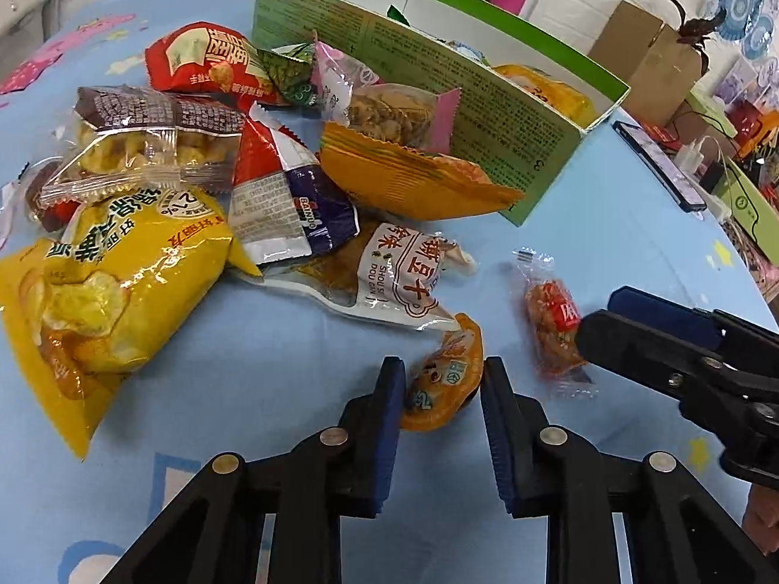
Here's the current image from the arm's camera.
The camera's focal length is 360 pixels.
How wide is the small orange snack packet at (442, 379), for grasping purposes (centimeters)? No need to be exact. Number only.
2
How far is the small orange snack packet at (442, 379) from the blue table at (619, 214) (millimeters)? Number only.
217
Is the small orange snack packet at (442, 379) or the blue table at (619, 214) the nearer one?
small orange snack packet
